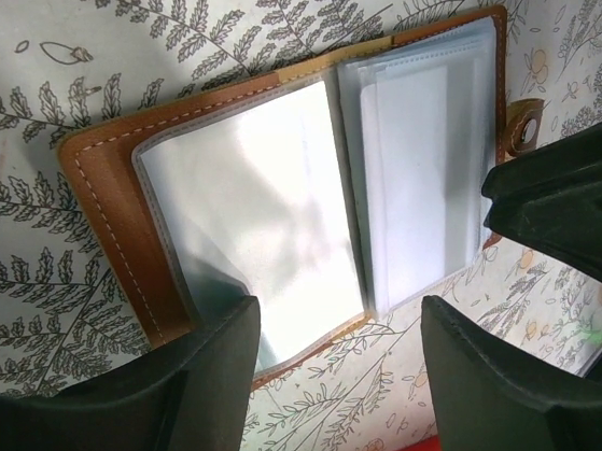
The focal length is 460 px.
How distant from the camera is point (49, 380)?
5.16 inches

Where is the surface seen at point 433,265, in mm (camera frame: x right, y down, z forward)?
(54, 16, 183)

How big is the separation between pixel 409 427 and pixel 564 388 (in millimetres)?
194

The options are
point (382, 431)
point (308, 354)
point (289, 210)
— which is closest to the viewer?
point (289, 210)

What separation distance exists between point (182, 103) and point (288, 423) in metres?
0.132

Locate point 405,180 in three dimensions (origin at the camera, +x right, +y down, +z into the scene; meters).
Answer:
(0.037, -0.016, 0.159)

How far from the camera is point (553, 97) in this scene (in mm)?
211

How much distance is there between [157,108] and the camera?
11.9cm

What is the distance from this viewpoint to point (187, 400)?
81 millimetres

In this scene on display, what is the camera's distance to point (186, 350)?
9.7 centimetres

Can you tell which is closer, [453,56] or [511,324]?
[453,56]

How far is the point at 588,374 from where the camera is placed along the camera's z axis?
36.6cm

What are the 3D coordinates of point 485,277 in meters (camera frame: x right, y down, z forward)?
(0.096, 0.027, 0.231)

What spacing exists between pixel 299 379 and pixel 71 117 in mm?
122

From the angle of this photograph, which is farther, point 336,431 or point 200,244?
point 336,431

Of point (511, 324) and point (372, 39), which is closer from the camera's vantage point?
point (372, 39)

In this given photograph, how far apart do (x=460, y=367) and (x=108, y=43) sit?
107 mm

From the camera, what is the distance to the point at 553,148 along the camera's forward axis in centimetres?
16.5

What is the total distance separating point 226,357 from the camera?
107 mm

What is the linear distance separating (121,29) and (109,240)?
0.051 metres

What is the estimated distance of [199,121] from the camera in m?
0.125

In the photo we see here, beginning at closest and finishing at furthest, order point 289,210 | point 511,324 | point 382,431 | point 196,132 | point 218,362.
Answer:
point 218,362 → point 196,132 → point 289,210 → point 382,431 → point 511,324

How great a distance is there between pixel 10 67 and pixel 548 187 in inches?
5.95
